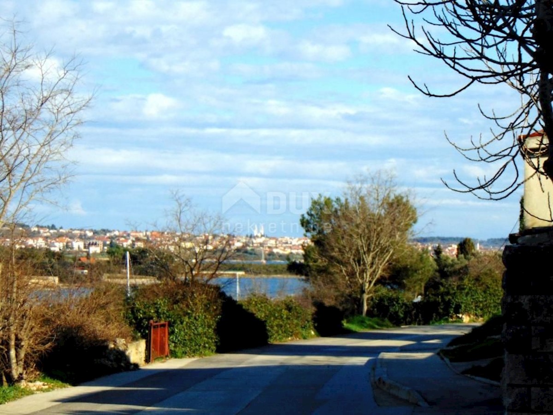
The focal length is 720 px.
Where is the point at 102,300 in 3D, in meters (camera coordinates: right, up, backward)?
(-5.05, -2.70, -20.94)

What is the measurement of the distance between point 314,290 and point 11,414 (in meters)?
33.8

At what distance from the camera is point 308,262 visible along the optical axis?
5512 centimetres

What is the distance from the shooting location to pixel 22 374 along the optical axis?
16.4 meters

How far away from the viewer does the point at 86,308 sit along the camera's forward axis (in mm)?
19906

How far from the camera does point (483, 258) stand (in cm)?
5675

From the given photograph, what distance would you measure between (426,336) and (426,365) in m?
17.6

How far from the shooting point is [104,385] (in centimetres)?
1784

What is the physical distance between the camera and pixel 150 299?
2677cm

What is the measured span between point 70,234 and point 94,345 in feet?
54.3

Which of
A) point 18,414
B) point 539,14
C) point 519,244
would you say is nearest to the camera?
point 539,14

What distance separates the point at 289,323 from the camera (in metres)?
35.1

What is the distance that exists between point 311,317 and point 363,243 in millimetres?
14406

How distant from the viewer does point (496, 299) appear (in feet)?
155

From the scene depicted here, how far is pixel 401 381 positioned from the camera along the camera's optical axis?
16438mm

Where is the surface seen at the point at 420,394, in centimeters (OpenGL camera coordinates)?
(282, -366, -1406)

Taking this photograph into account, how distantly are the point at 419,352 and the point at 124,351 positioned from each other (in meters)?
10.0

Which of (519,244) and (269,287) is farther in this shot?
(269,287)

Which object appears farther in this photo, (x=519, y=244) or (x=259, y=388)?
(x=259, y=388)

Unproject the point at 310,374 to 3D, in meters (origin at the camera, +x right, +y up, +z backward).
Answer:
(0.96, -4.75, -20.48)

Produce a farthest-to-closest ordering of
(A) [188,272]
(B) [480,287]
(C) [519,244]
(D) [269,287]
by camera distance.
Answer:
(B) [480,287], (D) [269,287], (A) [188,272], (C) [519,244]

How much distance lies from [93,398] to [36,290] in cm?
303
